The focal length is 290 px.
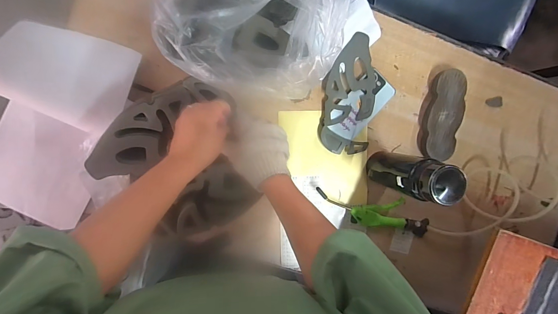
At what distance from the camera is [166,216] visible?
501 mm

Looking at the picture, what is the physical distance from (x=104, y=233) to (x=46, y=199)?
0.383 metres

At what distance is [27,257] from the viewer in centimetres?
27.8

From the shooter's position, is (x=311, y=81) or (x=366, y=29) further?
(x=366, y=29)

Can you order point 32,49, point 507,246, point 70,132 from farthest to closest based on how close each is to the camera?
point 70,132
point 32,49
point 507,246

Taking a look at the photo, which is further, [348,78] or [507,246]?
[348,78]

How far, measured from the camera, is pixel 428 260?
71.4 cm

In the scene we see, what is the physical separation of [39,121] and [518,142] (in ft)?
3.528

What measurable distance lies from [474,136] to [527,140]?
16.1cm

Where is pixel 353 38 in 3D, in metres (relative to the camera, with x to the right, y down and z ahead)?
(0.156, -0.249, 0.598)

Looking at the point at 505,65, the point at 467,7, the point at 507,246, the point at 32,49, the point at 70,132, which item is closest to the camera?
the point at 507,246

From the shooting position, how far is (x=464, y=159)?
667mm

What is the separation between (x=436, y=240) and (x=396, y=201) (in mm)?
173

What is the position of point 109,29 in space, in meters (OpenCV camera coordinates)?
(-0.334, -0.251, 0.563)

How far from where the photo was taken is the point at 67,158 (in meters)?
0.576

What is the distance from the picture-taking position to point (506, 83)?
2.212 ft

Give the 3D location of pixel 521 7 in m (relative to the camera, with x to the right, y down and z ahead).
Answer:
(0.791, -0.488, 0.930)

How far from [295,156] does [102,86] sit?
401 mm

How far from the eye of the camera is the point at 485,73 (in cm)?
65.6

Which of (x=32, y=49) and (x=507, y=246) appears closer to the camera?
(x=507, y=246)

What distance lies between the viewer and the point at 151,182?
360 mm

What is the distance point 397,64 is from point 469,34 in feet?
1.445

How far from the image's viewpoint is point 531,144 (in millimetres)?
716
